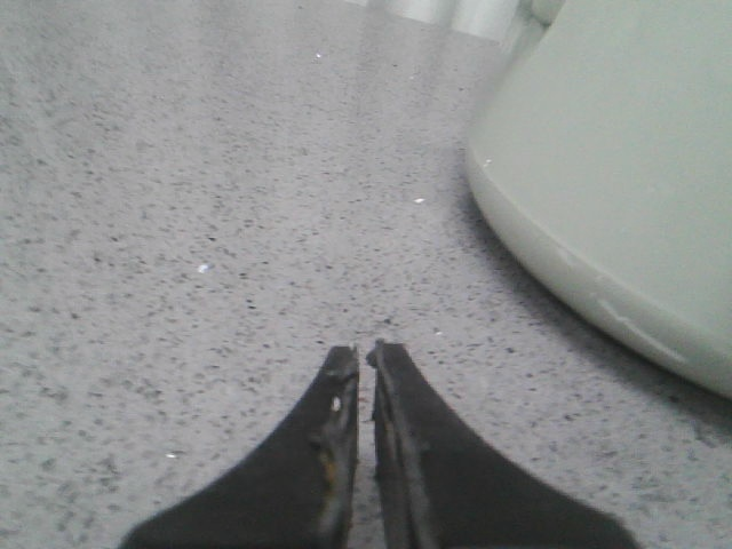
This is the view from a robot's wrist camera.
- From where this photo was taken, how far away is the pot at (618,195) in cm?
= 18.0
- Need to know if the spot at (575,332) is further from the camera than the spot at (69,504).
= Yes.
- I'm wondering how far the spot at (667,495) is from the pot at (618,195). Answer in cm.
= 9.2
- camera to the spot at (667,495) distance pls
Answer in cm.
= 17.0
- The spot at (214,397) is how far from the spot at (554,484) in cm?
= 10.2
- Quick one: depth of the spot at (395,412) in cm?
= 8.9
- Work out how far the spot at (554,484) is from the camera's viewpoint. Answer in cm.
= 16.5
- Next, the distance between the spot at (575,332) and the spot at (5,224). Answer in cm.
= 21.7
